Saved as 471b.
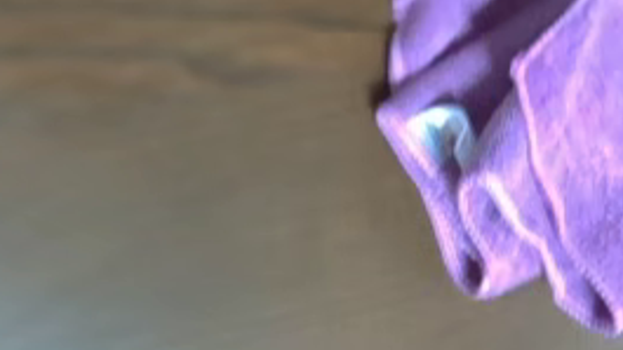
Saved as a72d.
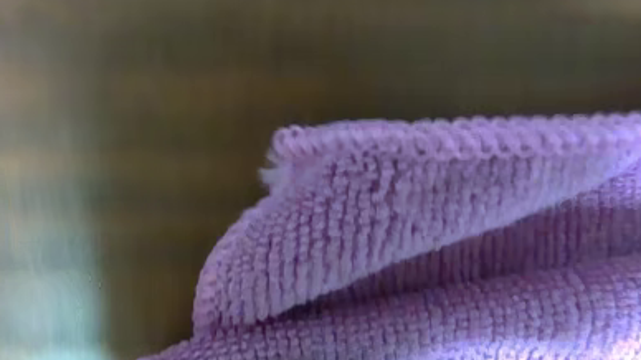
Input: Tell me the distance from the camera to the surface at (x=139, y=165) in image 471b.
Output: ~25.0 centimetres
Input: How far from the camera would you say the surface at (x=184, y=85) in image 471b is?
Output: ~25.5 centimetres
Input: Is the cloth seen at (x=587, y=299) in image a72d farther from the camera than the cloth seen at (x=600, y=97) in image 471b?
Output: no
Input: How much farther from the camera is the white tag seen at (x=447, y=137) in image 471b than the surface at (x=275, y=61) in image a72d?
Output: 18.7 centimetres
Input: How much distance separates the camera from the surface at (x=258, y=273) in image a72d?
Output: ~8.0 centimetres
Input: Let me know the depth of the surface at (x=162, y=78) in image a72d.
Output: ~8.3 centimetres
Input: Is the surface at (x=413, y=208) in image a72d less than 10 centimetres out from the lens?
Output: yes
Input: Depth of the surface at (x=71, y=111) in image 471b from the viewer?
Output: ~24.1 centimetres
